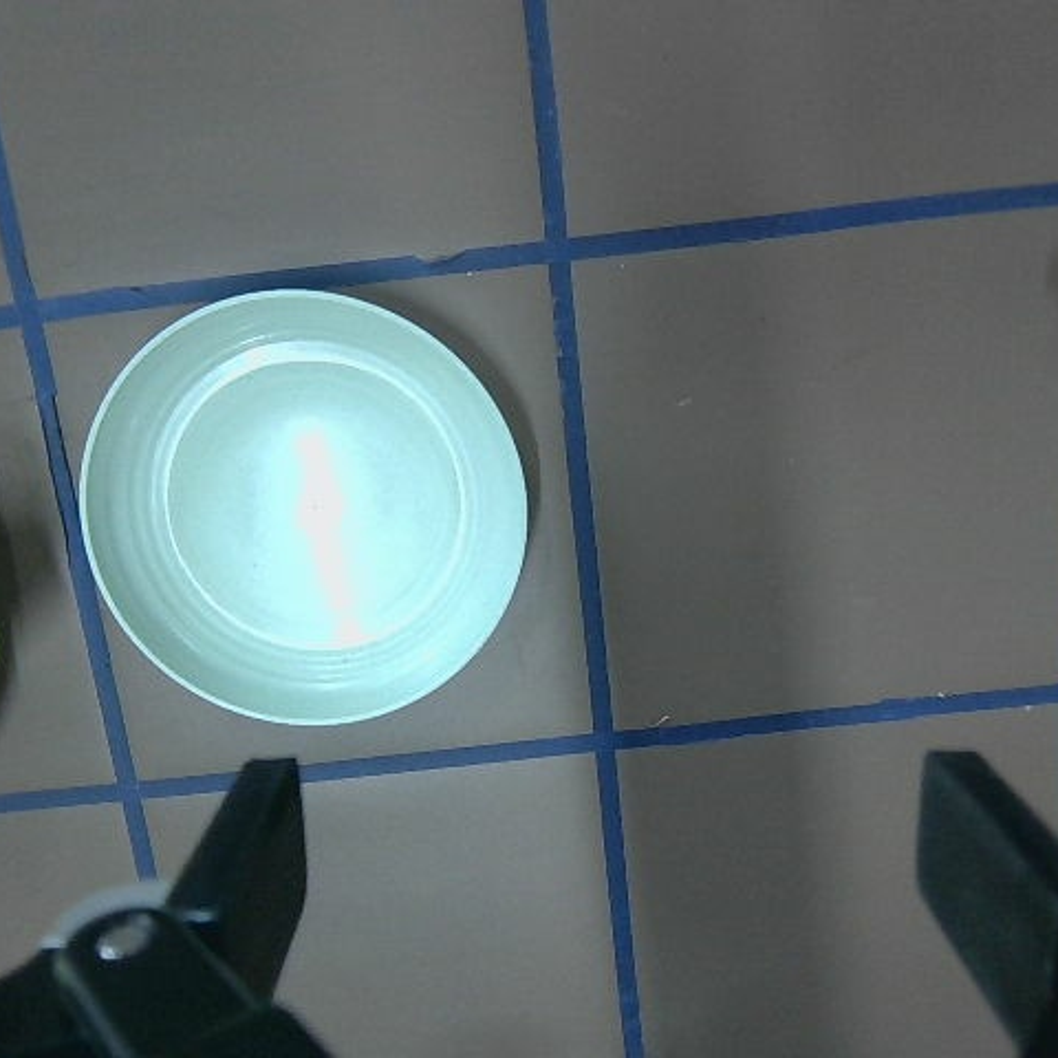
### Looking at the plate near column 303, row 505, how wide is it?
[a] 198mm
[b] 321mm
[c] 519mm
[a] 198mm

